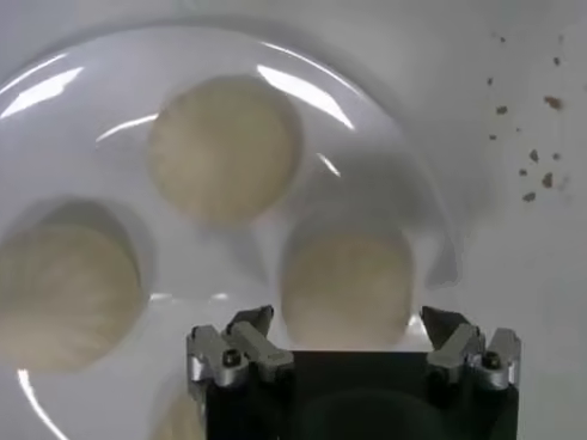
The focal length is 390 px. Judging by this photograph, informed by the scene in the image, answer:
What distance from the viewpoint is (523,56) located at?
259 mm

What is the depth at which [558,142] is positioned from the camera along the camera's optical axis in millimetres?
260

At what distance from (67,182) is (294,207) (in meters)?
0.136

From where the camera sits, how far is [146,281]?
251 mm

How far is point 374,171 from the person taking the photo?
0.247 m

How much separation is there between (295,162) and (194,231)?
7.7 centimetres

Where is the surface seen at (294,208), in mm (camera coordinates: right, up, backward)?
(1, 7, -253)

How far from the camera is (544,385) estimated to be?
0.261 meters

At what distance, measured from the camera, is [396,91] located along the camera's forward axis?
0.258m

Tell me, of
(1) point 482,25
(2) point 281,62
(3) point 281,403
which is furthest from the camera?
(1) point 482,25

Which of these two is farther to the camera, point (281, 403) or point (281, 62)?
point (281, 62)

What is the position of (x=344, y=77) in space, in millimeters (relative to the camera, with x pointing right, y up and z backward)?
(34, 94, -257)

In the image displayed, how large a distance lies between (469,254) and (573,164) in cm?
10.1

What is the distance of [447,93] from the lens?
0.848 ft

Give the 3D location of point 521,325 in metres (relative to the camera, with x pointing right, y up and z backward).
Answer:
(0.161, -0.074, -0.260)

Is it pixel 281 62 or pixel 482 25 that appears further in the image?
pixel 482 25

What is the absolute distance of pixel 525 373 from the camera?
0.261 meters

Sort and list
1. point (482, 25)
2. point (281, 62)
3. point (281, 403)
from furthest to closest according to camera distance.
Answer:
1. point (482, 25)
2. point (281, 62)
3. point (281, 403)

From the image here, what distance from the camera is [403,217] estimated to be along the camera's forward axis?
0.251 metres

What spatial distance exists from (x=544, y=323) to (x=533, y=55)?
0.189 metres

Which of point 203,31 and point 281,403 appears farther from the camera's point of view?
point 203,31

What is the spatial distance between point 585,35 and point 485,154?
0.115m

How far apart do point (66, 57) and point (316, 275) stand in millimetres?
193
